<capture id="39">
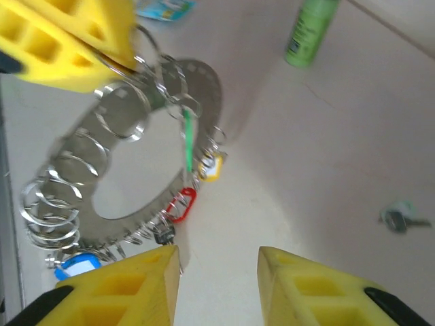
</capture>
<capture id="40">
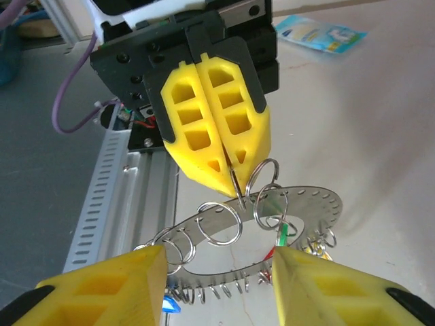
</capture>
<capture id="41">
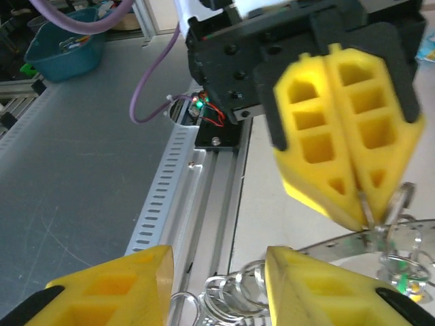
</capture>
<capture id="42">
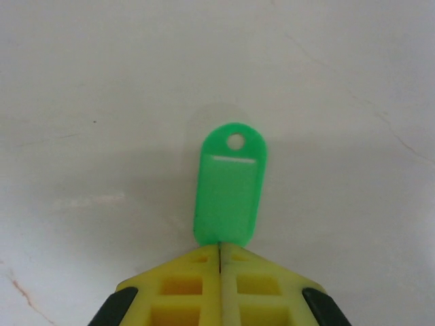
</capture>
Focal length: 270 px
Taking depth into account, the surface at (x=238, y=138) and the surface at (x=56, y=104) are 56 millimeters apart.
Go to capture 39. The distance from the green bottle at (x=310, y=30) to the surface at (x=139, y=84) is 367 millimeters.
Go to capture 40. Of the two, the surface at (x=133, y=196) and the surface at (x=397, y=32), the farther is the surface at (x=397, y=32).
